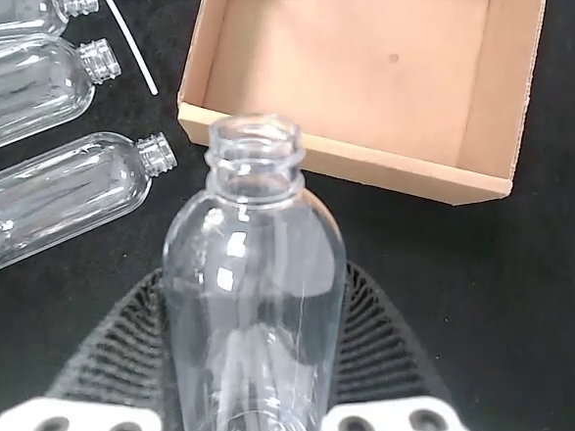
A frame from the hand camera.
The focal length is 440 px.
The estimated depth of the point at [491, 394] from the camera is ten inches.
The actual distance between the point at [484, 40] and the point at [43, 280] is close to eleven inches.
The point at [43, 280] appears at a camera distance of nine inches.
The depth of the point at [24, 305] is nine inches.
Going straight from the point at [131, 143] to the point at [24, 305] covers four inches.
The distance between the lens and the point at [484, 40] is ten inches.
